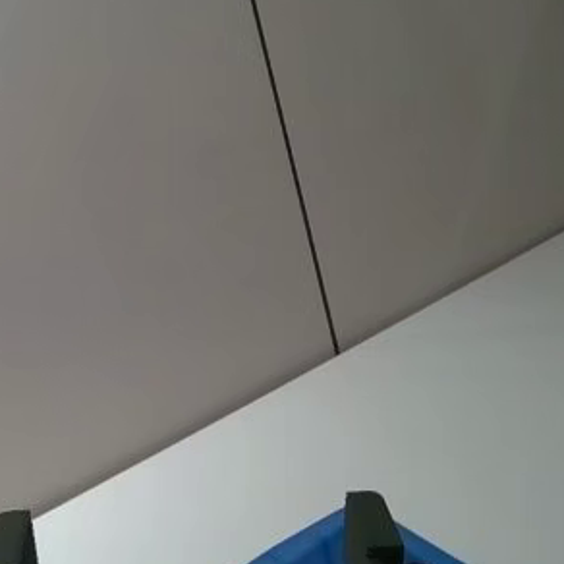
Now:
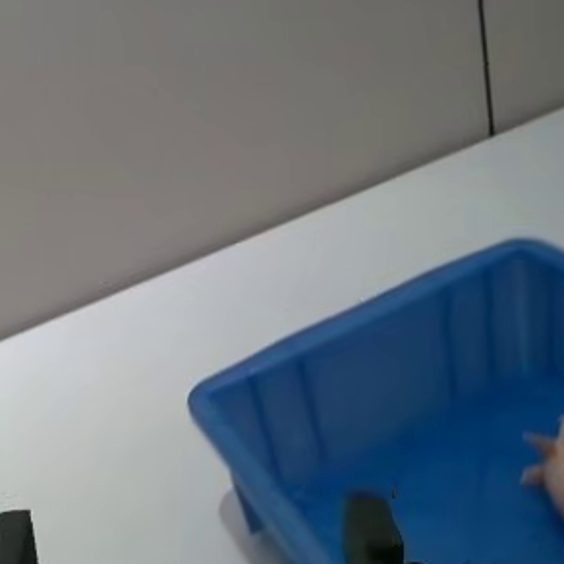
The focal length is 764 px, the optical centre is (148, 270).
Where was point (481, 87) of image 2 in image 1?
[321, 310]
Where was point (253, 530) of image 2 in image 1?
out of view
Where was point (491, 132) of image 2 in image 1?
[336, 350]
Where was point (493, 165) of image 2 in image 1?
[340, 385]
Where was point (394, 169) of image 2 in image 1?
[250, 393]
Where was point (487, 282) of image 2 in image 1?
[327, 560]
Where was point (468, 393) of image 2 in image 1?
out of view
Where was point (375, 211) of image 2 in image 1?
[234, 442]
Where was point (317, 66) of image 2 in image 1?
[165, 307]
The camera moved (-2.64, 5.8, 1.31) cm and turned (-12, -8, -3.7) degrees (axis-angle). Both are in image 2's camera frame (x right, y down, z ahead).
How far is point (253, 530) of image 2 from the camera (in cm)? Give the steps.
Same point in image 1: out of view, so can't triangulate
Depth ≈ 33.5 cm
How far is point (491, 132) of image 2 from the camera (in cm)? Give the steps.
Same point in image 1: (336, 350)
Lens distortion: small
Corrected for the turn = (336, 350) rotated by (12, 8, 3.7) degrees = (453, 205)
Parallax in y = 205 − 132 = 73 px
Pixels from centre = 205 − 270 = -65 px
Depth = (focal length × move down − pixels from centre × move ahead) ÷ parallax = (764 × 5.8 − (-65) × 1.31) ÷ 73 = (4431.2 − (-85.15)) ÷ 73 = 4516.35 ÷ 73 = 61.9 cm
